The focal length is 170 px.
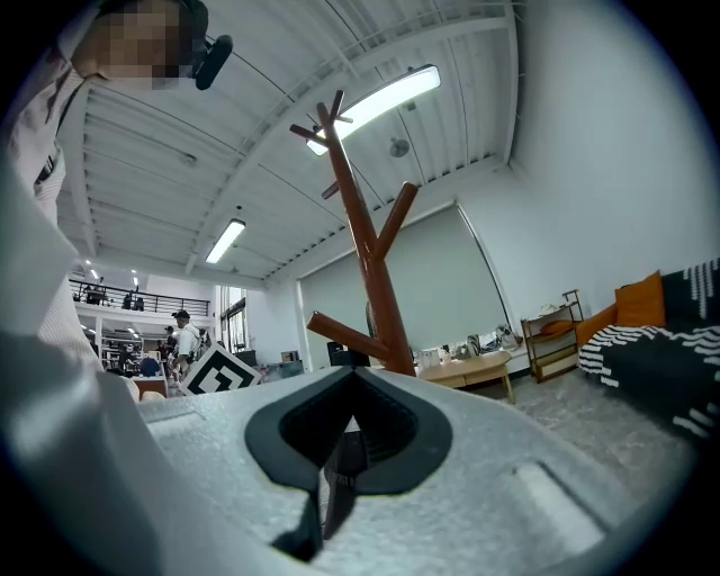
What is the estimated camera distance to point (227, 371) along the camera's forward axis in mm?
153

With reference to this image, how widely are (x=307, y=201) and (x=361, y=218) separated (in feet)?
7.698

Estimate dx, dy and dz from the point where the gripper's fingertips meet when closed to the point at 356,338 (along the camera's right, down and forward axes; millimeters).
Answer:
(4, -4, 48)

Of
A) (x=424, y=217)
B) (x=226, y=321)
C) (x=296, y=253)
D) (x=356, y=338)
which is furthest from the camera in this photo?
(x=226, y=321)

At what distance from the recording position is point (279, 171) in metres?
1.621

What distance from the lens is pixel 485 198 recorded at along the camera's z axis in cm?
194.6

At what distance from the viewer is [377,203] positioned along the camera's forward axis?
2.527 meters

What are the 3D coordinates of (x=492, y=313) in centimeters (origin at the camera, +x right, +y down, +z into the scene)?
(174.9, 36.8, 189.0)

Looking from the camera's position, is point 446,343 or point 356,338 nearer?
point 356,338

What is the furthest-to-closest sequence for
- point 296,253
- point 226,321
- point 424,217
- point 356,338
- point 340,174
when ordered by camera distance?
point 226,321
point 296,253
point 424,217
point 340,174
point 356,338

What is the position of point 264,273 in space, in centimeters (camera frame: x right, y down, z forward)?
(-226.9, -27.5, 379.6)

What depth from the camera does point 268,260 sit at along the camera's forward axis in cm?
330.2

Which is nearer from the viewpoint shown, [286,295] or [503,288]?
[503,288]

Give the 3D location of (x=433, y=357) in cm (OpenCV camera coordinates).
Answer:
(97.4, 94.0, 202.3)

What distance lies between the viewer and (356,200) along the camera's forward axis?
23.5 cm

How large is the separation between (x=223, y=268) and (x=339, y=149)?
400.0cm

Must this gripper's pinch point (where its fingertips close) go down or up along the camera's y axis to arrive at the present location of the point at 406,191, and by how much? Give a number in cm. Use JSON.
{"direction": "up", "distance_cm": 15.3}

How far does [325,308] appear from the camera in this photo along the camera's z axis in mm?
3266

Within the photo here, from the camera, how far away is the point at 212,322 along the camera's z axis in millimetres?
4068

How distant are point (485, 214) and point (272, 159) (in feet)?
8.969

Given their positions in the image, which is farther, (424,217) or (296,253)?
(296,253)

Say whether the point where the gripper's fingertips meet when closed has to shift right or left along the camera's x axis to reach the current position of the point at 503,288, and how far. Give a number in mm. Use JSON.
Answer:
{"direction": "right", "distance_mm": 1791}

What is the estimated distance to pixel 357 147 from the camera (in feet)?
5.203

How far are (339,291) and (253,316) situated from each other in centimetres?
281.9

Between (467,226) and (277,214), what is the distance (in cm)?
279.6

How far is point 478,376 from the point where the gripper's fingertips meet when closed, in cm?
182.2

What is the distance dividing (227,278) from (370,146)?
3.745 metres
